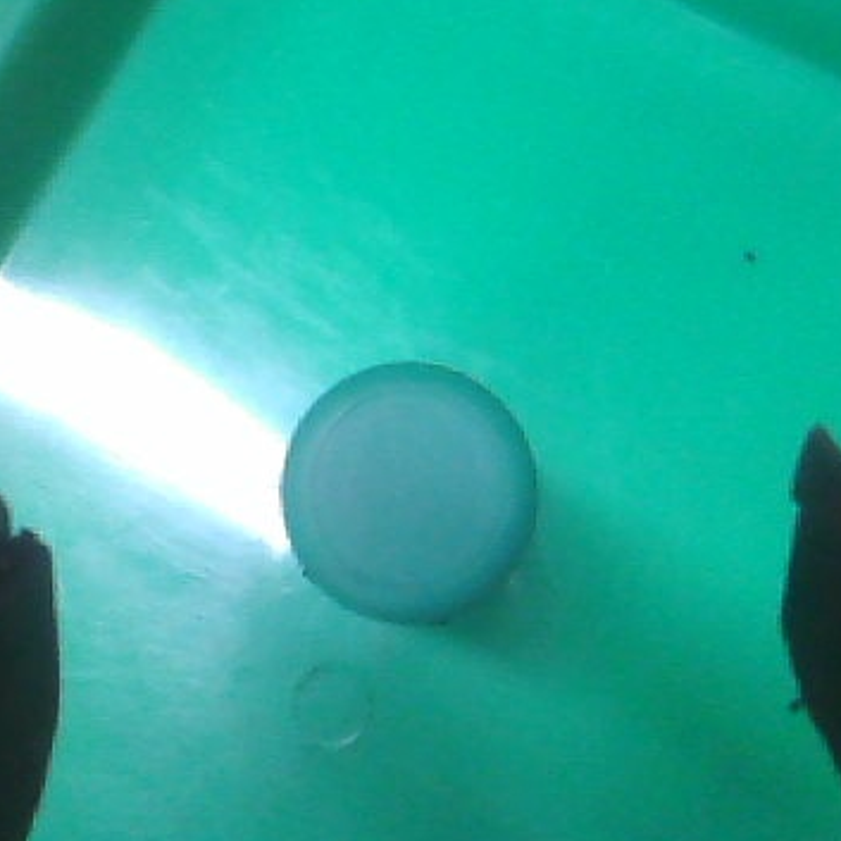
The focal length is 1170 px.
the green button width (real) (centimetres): 4
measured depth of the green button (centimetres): 17
